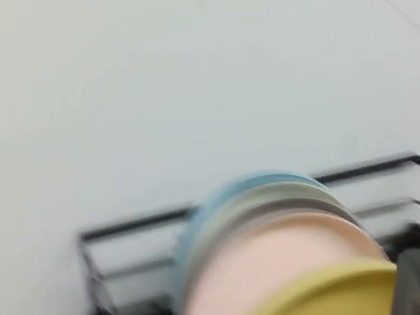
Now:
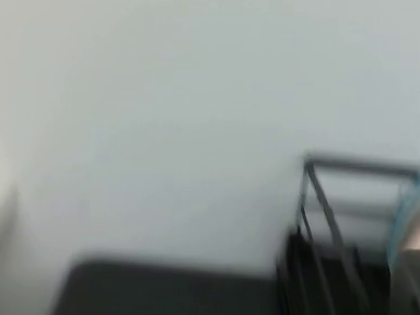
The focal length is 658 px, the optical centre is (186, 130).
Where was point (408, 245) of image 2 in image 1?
out of view
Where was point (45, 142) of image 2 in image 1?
out of view
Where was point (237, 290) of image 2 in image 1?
out of view
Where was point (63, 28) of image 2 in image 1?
out of view
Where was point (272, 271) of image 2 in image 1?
out of view
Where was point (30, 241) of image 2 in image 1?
out of view
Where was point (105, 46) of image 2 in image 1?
out of view
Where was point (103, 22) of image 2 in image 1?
out of view
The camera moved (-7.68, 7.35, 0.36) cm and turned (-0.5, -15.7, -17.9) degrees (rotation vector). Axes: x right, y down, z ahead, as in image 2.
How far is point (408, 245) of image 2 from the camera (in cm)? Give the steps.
Same point in image 1: out of view, so can't triangulate
Depth by eye ≈ 52.7 cm
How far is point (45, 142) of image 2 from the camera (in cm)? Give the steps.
Same point in image 1: out of view, so can't triangulate
Depth by eye ≈ 68.1 cm
